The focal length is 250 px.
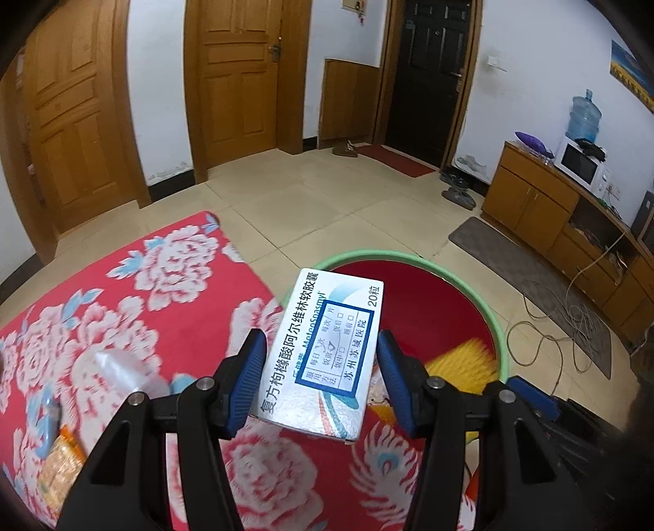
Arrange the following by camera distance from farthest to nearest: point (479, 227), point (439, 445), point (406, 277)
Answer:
point (479, 227)
point (406, 277)
point (439, 445)

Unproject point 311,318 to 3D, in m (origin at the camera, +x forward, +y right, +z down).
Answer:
(0.123, -0.006, 0.024)

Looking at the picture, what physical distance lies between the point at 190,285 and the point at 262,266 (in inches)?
32.00

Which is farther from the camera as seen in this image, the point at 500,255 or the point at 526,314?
the point at 500,255

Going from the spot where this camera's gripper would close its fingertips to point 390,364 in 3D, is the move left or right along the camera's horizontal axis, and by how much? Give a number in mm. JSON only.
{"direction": "right", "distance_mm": 27}

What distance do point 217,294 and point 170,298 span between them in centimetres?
5.2

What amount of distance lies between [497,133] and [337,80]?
1430 mm

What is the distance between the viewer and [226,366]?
85mm

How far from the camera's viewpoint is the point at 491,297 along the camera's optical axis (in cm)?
98.3

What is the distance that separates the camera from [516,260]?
1197mm

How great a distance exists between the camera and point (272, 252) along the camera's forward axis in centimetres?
110.2

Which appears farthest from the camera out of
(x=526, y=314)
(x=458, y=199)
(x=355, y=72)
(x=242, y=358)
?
(x=355, y=72)

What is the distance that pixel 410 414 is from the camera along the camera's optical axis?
6.6 cm

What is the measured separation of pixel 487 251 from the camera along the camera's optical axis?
122.9 cm

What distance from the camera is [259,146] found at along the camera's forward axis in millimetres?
1992

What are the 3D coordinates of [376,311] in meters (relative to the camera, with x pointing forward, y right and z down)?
(0.125, 0.027, 0.021)

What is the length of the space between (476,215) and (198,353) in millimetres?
1851

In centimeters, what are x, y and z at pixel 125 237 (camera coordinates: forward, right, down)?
(112.3, -116.0, -19.5)

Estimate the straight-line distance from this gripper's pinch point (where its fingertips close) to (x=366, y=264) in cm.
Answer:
18.7

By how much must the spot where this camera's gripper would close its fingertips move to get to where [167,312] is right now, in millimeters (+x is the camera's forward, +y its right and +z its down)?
(77, -151, 6)

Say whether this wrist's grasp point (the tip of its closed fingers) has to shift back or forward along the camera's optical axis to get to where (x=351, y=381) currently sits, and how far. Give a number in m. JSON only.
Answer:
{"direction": "back", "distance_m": 0.029}

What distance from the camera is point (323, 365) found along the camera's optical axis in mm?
106

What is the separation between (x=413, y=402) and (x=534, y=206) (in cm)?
169.5

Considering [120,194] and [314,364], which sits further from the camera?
[120,194]

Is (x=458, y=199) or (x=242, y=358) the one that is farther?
(x=458, y=199)

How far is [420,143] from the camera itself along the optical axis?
219.3cm

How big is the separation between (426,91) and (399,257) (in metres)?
2.463
